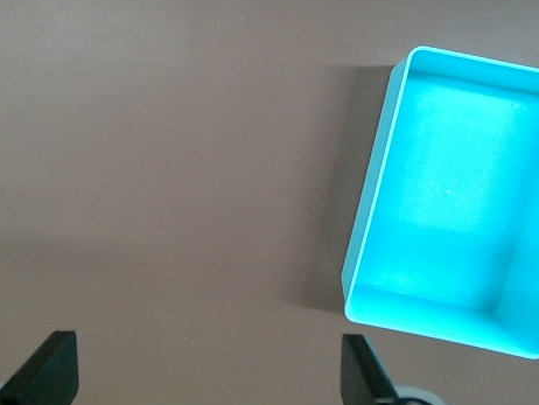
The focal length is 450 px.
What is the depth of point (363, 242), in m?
0.50
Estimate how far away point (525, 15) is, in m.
0.56
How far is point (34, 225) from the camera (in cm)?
64.3
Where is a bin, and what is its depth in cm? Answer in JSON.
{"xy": [439, 312], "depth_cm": 58.6}
